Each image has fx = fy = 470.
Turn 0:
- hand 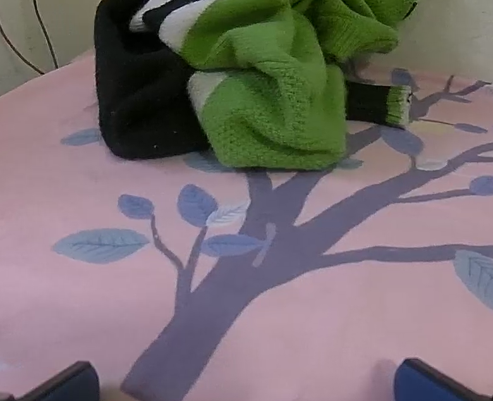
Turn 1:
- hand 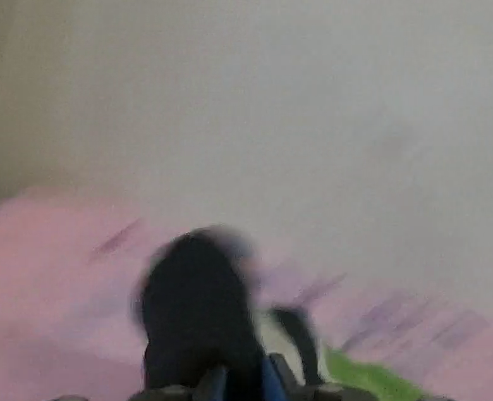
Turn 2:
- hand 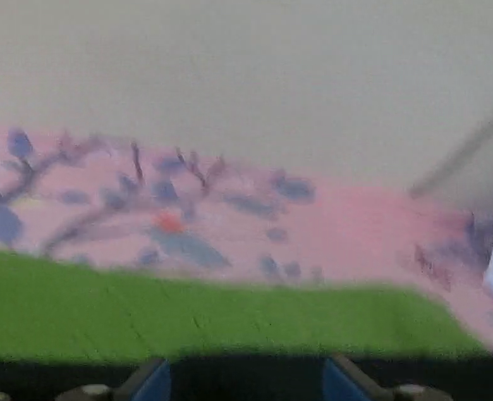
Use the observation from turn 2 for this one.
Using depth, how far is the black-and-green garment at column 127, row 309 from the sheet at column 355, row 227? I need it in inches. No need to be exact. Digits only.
12
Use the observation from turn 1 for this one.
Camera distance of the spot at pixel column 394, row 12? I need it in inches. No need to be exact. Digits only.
23
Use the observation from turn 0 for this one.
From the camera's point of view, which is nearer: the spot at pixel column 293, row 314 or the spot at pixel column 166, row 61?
spot at pixel column 293, row 314
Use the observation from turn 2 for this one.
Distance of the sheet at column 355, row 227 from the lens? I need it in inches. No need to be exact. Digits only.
18
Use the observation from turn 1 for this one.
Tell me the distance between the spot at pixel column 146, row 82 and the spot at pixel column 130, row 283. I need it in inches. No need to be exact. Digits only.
13
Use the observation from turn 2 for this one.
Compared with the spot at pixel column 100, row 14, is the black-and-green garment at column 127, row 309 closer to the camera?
Yep
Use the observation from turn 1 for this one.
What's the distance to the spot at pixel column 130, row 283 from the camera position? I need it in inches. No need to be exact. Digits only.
17
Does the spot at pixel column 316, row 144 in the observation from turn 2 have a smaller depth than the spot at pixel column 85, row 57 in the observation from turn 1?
Yep
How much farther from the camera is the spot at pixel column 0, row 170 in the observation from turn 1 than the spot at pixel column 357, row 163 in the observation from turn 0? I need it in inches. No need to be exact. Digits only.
15
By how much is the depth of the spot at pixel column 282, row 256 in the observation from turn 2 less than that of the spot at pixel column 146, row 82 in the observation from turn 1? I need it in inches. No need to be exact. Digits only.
11
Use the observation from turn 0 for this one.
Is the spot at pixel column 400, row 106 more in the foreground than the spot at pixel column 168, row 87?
Nope
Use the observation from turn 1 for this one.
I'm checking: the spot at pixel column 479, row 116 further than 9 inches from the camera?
Yep
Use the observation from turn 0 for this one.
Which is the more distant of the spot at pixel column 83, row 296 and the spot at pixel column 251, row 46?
spot at pixel column 251, row 46
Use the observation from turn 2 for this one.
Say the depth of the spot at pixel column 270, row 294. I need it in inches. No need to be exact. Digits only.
9
